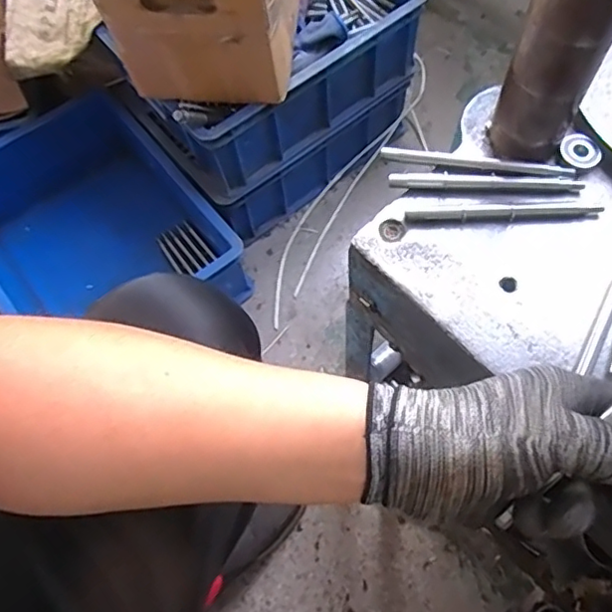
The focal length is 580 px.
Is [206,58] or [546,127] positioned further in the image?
[206,58]

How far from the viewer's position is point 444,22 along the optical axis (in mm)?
1156

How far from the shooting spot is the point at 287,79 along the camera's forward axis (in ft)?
2.32

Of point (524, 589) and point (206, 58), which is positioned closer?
point (206, 58)

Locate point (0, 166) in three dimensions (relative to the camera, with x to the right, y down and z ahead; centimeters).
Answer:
(-47.0, -22.0, 93.6)

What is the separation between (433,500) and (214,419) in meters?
0.12

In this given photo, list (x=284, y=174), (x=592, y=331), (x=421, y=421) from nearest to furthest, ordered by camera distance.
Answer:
(x=421, y=421) < (x=592, y=331) < (x=284, y=174)

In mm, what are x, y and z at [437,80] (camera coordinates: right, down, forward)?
(262, -450, 1089)

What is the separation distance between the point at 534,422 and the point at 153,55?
0.61m

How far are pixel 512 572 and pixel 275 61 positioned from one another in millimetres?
709

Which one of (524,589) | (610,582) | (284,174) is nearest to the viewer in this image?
(610,582)

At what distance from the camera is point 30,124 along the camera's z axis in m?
0.92

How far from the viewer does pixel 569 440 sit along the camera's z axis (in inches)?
10.55

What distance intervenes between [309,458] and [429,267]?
0.669ft

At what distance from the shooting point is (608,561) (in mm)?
582

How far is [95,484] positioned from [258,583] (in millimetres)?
531

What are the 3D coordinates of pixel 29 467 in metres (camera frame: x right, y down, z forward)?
(-0.140, 0.081, 0.322)

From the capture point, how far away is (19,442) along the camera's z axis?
1.031 feet

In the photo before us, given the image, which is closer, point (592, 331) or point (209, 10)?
point (592, 331)

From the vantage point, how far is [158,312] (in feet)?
1.34

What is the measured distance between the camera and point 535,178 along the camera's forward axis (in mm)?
461

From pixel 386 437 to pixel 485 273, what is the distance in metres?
0.20

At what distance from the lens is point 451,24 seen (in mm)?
1146
